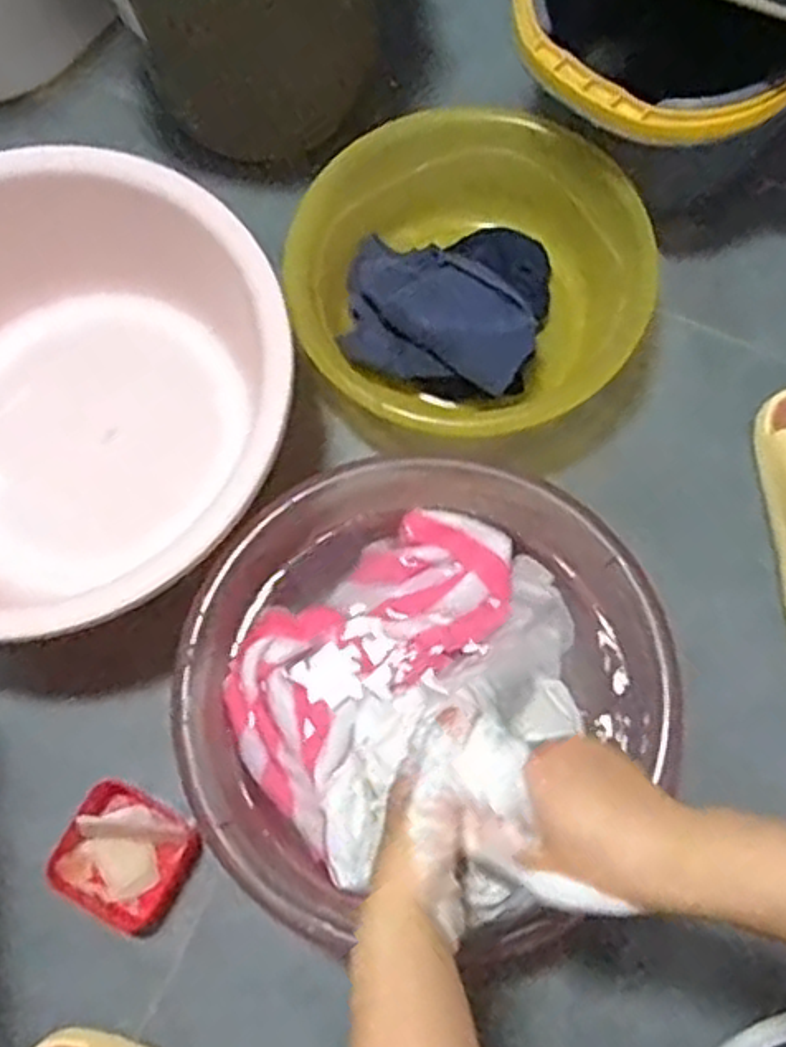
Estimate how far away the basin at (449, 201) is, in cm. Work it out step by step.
Endpoints: (282, 272), (660, 272)
True size ≈ 33.1 cm
Size in pixels = 660 − 282 = 378 px
Focal length ≈ 970 px
Distance = focal length × true size / size in pixels = 970 × 33.1 / 378 = 84.9 cm
